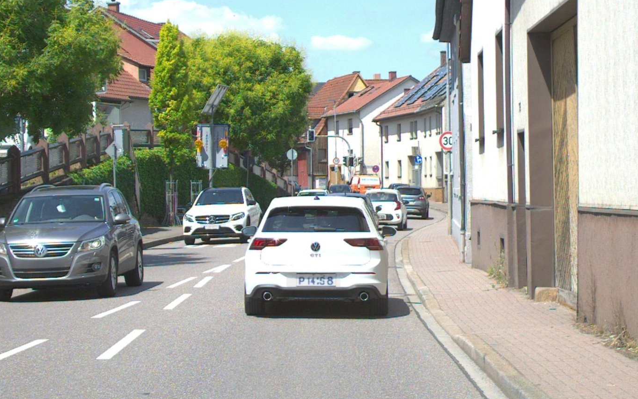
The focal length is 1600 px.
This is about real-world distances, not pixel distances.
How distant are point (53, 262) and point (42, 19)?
9.77 metres

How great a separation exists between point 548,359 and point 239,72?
63.0 m

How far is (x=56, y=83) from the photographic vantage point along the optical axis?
31.7 m

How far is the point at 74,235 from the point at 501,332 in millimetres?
8347

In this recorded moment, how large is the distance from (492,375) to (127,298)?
1029cm

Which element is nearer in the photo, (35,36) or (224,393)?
(224,393)

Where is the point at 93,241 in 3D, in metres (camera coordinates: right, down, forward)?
(-3.26, 0.60, 23.05)

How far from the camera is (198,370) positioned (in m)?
13.4

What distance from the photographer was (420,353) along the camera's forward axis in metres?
14.9

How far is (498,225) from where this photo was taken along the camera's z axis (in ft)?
88.6

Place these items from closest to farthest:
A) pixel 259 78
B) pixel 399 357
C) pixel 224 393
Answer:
pixel 224 393 → pixel 399 357 → pixel 259 78

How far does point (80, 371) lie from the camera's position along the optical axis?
526 inches

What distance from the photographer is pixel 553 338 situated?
1497 centimetres

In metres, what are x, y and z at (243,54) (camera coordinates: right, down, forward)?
(-3.58, -6.79, 75.51)

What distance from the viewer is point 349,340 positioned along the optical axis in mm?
16178

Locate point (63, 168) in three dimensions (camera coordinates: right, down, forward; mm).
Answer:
(-6384, -782, 39914)

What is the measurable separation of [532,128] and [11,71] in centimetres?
1264

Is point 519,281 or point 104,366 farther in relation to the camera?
point 519,281

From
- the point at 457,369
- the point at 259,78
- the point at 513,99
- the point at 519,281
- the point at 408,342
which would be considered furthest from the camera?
the point at 259,78

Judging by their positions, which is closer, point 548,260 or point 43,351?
point 43,351

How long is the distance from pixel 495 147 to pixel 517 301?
26.0ft

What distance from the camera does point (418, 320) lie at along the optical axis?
18.6 metres

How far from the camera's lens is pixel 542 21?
66.4 ft
